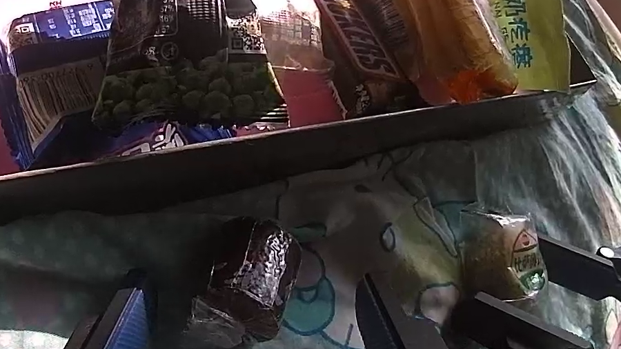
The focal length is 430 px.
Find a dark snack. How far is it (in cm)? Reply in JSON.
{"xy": [255, 267], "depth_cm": 10.9}
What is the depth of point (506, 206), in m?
0.171
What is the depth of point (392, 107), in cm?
14.9
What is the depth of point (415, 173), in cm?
16.1
